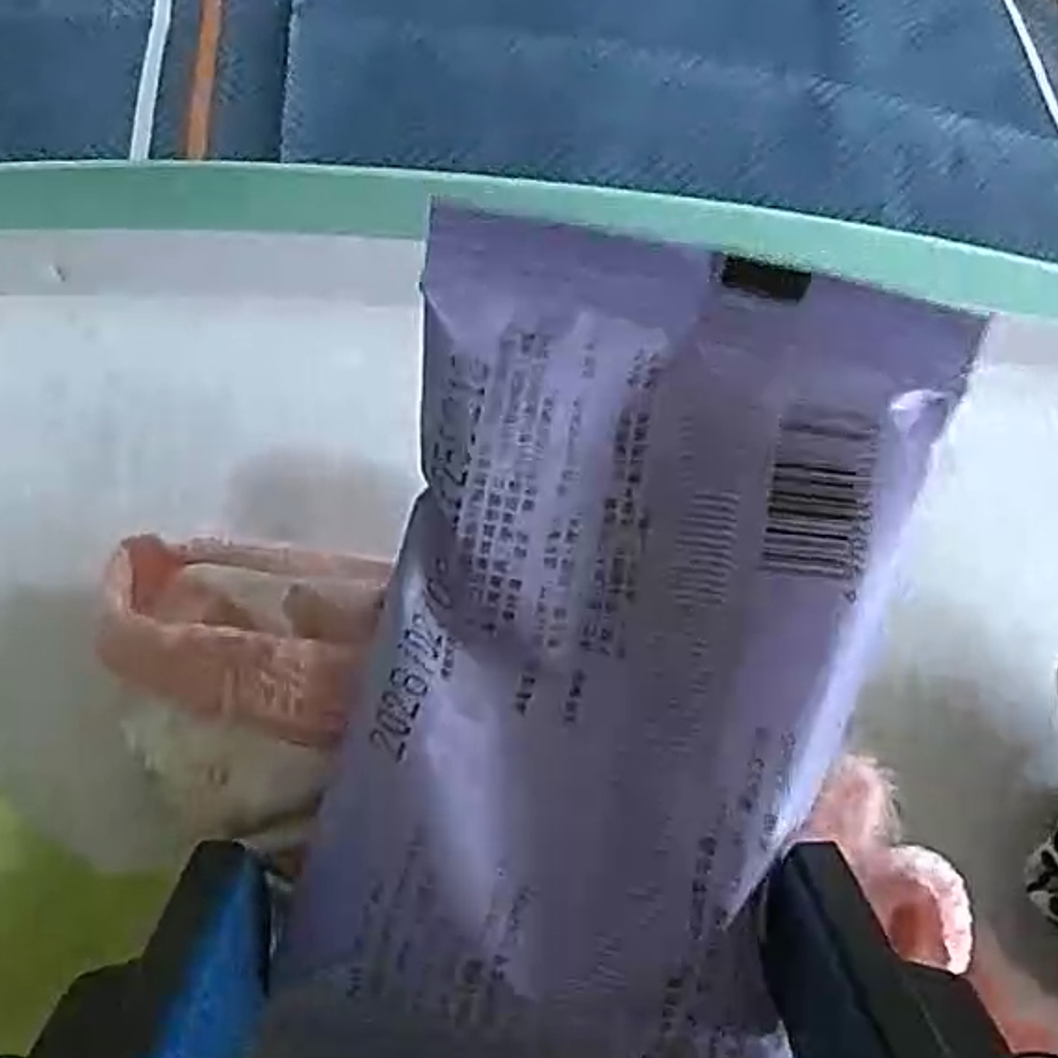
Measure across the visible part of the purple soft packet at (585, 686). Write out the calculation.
Physical size ~ 4.9 cm
Edge pixels: (369, 640), (841, 741)
Apparent size = sqrt((841 - 369)**2 + (741 - 640)**2) = 483 px
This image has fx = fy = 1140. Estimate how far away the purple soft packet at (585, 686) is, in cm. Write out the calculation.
Distance from the camera = focal length * physical size / apparent size = 1140 * 4.9 / 483 = 11.6 cm
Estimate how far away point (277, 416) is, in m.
0.162
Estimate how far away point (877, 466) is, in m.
0.109
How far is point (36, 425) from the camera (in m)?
0.154
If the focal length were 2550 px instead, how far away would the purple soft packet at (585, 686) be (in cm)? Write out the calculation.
Distance from the camera = focal length * physical size / apparent size = 2550 * 4.9 / 483 = 25.9 cm
